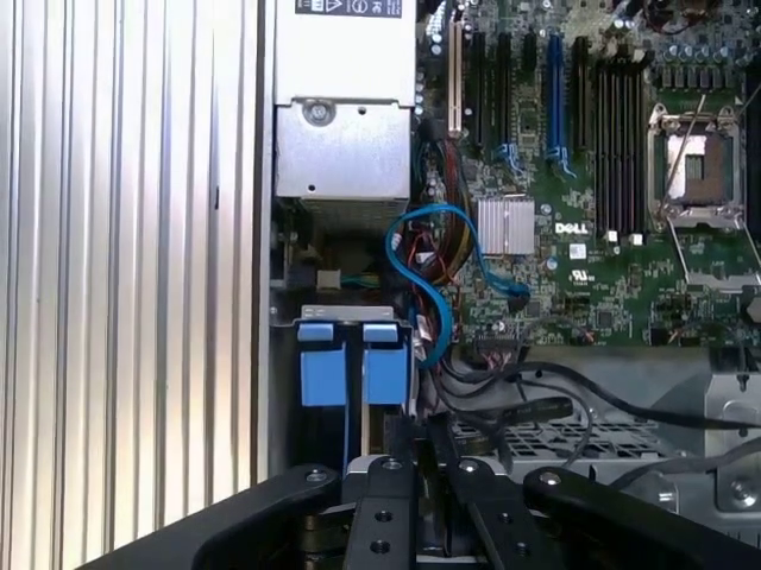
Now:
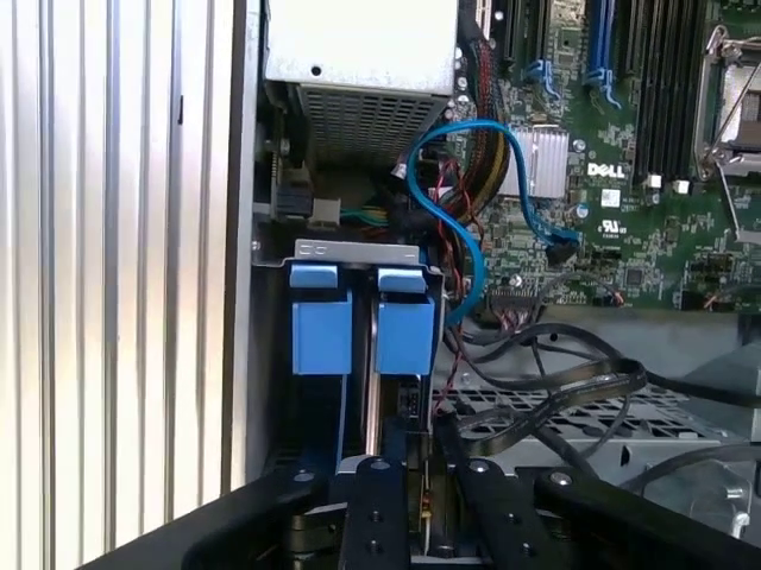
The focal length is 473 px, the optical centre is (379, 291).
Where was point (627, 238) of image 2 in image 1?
[595, 284]
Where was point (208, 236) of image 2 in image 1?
[239, 300]
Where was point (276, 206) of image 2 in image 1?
[287, 280]
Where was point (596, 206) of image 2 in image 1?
[565, 258]
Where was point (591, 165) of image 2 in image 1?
[558, 225]
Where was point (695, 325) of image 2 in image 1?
[668, 359]
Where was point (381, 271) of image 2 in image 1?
[365, 326]
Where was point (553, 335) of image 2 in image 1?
[538, 372]
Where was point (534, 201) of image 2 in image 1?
[510, 258]
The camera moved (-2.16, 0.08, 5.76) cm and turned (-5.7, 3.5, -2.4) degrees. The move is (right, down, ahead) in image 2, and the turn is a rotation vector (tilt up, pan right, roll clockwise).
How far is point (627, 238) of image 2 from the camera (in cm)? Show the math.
In image 1: (595, 284)
Lens distortion: small
Without the rotation = (595, 284) rotated by (5.7, -3.5, 2.4) degrees = (563, 246)
Shift in x = 563 - 627 = -64 px
Pixels from centre = 563 - 379 = 184 px
Depth = (focal length × move right - pixels from centre × move ahead) / shift = (473 × (-2.16) - 184 × 5.76) / (-64) = (-1021.68 - 1059.84) / (-64) = -2081.52 / (-64) = 32.5 cm
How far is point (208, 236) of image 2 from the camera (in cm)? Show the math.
In image 1: (239, 300)
Lens distortion: small
Without the rotation = (239, 300) rotated by (5.7, -3.5, 2.4) degrees = (207, 246)
Shift in y = 246 - 236 = 10 px
Pixels from centre = 246 - 291 = -45 px
Depth = (focal length × move down - pixels from centre × move ahead) / shift = (473 × 0.08 - (-45) × 5.76) / 10 = (37.84 - (-259.2)) / 10 = 297.04 / 10 = 29.7 cm
